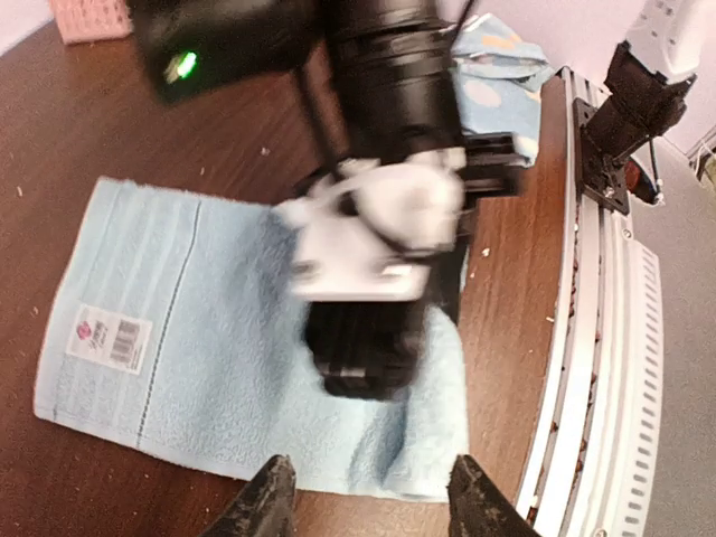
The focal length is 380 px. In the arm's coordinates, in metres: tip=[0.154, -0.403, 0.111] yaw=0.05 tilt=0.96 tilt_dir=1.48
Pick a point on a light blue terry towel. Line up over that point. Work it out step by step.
Light blue terry towel: pixel (175, 358)
Going straight down, the gripper lands at: (334, 474)
Gap right in the image ~ -0.090 m
Gap up in the image ~ 0.055 m
Image right, in the arm's axes = (cos(yaw), sin(yaw)) = (cos(0.05), sin(0.05)) = (0.999, 0.050)
Image up, in the arm's axes = (-sin(yaw), cos(yaw)) = (-0.050, 0.999)
Move = gap right * image right + gap up * image up = -0.090 * (0.999, 0.050) + 0.055 * (-0.050, 0.999) = (-0.093, 0.050) m
Goal = tip + move = (0.154, -0.403) + (-0.093, 0.050) = (0.061, -0.353) m
Length of the move = sqrt((-0.093)**2 + 0.050**2) = 0.106 m
Lined up before the move (within 0.02 m)? 0.106 >= 0.02, so no
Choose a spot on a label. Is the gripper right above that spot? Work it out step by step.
Label: pixel (107, 338)
Going straight down, the gripper lands at: (334, 474)
Gap right in the image ~ -0.134 m
Gap up in the image ~ 0.059 m
Image right, in the arm's axes = (cos(yaw), sin(yaw)) = (cos(0.05), sin(0.05)) = (0.999, 0.050)
Image up, in the arm's axes = (-sin(yaw), cos(yaw)) = (-0.050, 0.999)
Move = gap right * image right + gap up * image up = -0.134 * (0.999, 0.050) + 0.059 * (-0.050, 0.999) = (-0.137, 0.052) m
Goal = tip + move = (0.154, -0.403) + (-0.137, 0.052) = (0.017, -0.351) m
Length of the move = sqrt((-0.137)**2 + 0.052**2) = 0.147 m
Lined up (within 0.02 m)? 0.147 >= 0.02, so no
